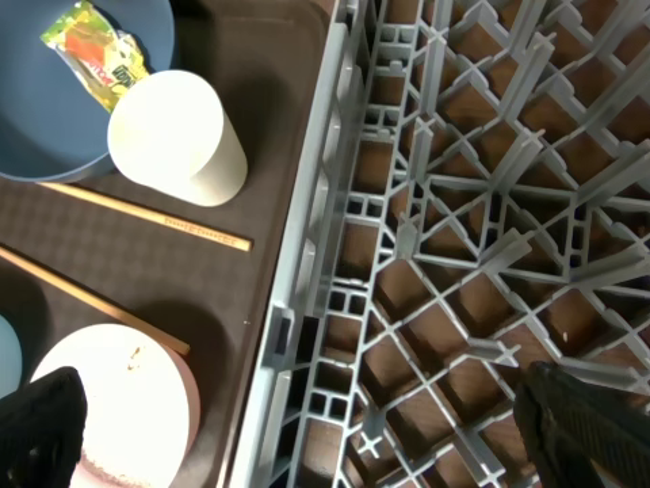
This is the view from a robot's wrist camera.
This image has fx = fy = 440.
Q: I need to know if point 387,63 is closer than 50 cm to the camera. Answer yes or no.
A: Yes
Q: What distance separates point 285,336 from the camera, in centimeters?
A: 24.0
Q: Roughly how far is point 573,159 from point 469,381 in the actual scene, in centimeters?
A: 16.9
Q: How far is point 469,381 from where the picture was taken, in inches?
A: 11.6
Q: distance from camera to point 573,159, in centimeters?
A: 31.5
